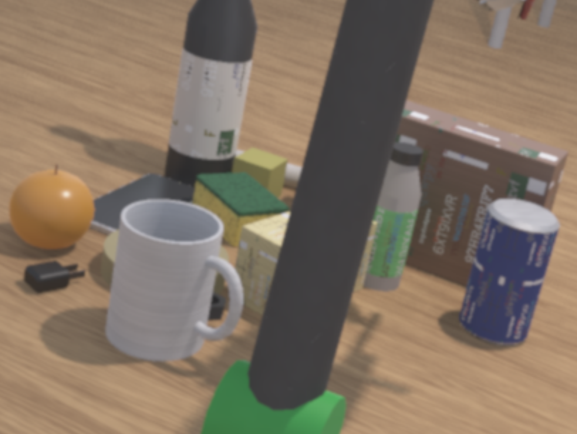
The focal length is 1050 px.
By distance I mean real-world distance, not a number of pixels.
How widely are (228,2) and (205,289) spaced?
1.244 ft

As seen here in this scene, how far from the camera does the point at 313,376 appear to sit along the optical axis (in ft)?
1.853

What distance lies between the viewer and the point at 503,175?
101.0cm

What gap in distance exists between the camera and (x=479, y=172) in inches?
40.16

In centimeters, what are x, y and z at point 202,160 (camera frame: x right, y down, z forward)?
(-9.4, -6.2, 114.8)

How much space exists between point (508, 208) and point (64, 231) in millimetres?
398

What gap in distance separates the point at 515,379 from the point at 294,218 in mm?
427

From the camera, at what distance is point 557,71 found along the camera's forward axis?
2.039 meters

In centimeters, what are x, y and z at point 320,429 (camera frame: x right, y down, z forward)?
(1.7, 11.1, 55.7)

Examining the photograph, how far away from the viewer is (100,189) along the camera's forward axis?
1121mm

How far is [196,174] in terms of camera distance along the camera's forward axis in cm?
115.4

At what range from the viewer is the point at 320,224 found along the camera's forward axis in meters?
0.545

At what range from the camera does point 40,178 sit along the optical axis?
0.953 metres
